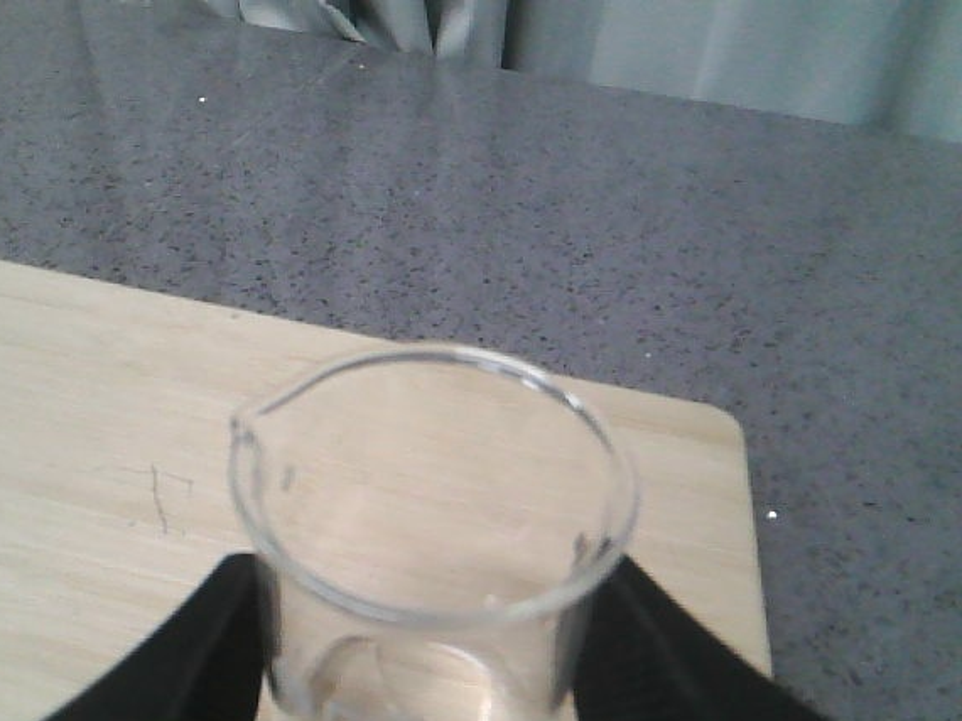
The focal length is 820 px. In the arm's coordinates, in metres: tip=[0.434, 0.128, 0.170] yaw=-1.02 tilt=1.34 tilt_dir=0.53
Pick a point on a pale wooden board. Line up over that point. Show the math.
Pale wooden board: pixel (58, 406)
Spot straight below the gripper: (432, 654)
Error right in the image ≈ -0.082 m
Error up in the image ≈ 0.079 m
Image right, in the arm's axes = (cos(yaw), sin(yaw)) = (cos(-1.02), sin(-1.02)) = (0.523, -0.852)
Image up, in the arm's axes = (-sin(yaw), cos(yaw)) = (0.852, 0.523)
Move = error right × image right + error up × image up = -0.082 × (0.523, -0.852) + 0.079 × (0.852, 0.523) = (0.024, 0.111) m
Target = tip + move = (0.434, 0.128) + (0.024, 0.111) = (0.458, 0.239) m
Length of the move = √(0.024² + 0.111²) = 0.114 m
Lined up before the move (within 0.02 m)? 0.114 ≥ 0.02, so no
